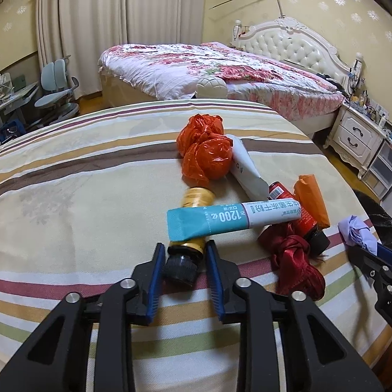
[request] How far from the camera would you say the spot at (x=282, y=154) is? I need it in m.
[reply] Looks like 0.217 metres.
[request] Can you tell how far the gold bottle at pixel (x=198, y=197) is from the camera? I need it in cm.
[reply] 13.1 centimetres or so.
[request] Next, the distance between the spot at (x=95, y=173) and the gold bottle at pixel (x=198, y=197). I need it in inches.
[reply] The distance is about 4.6 inches.
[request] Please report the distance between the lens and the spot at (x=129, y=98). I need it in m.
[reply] The spot at (x=129, y=98) sits about 0.927 metres away.
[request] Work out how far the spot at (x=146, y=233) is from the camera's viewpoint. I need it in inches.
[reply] Roughly 5.2 inches from the viewpoint.
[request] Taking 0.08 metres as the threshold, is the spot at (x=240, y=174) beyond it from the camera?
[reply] Yes.
